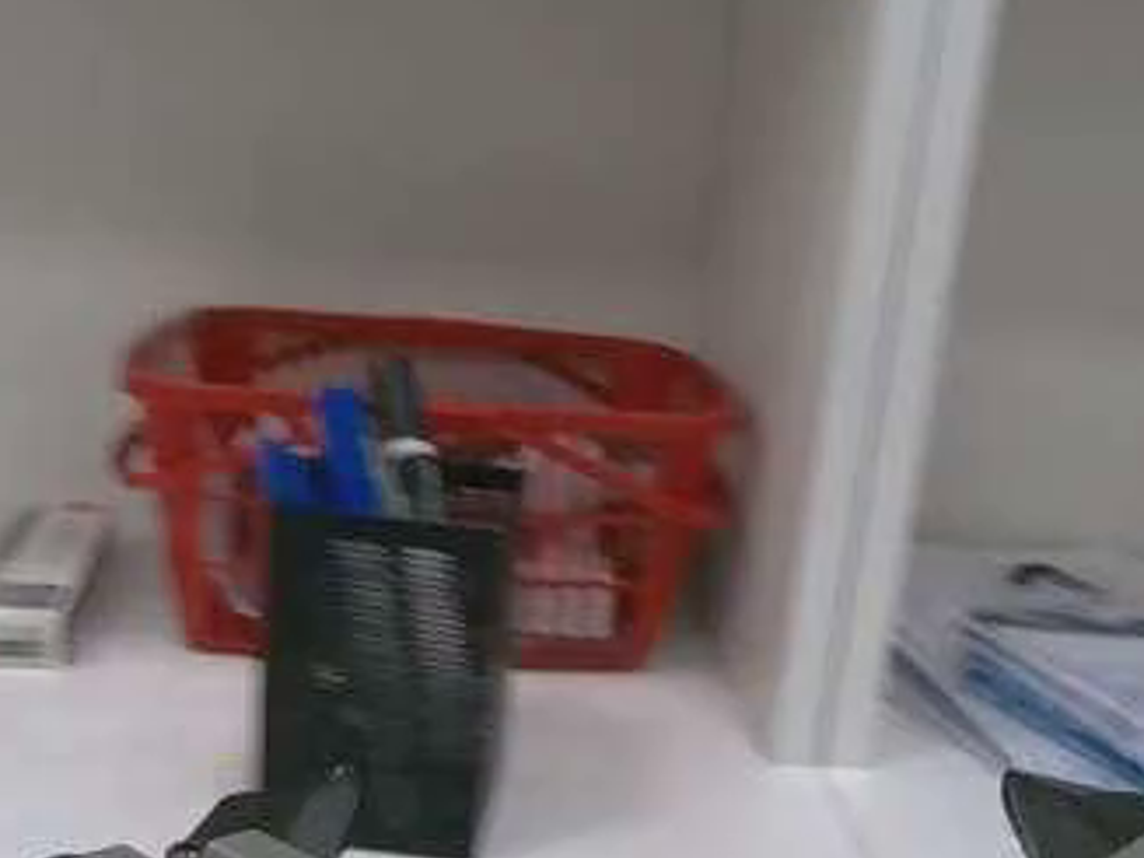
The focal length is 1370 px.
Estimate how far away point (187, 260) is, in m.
0.66
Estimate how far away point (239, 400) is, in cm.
50.4
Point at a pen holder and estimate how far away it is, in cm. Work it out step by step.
Pixel: (390, 611)
Opposite edges: (270, 649), (504, 663)
Size in pixels = sqrt((504 - 270)**2 + (663 - 649)**2) = 234 px
Physical size ~ 7.0 cm
Distance from the camera = focal length * physical size / size in pixels = 1370 * 7.0 / 234 = 41.0 cm
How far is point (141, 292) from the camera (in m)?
0.67
